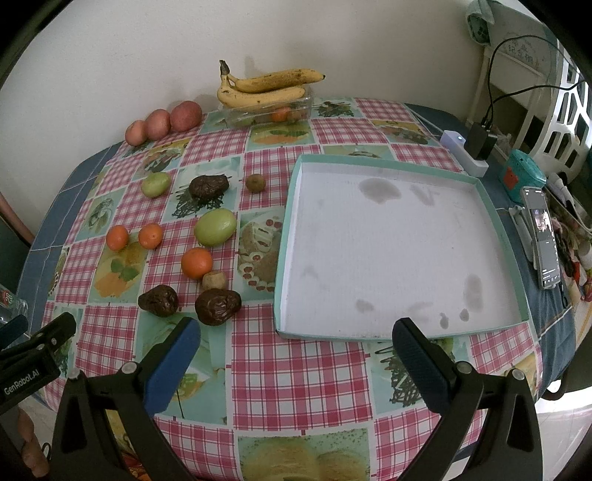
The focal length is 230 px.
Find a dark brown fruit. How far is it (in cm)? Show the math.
Pixel: (214, 304)
Opposite edges: (218, 288), (218, 325)
Apparent size = 325 − 288 = 37 px
Real size ≈ 3.4 cm
Depth = focal length × real size / apparent size = 230 × 3.4 / 37 = 21.1 cm
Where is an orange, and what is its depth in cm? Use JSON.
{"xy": [196, 261], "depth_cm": 22.1}
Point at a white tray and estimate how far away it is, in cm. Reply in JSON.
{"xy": [383, 241], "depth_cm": 24.8}
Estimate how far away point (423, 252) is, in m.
0.237
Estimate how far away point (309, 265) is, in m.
0.238
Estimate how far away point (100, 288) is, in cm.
23.9
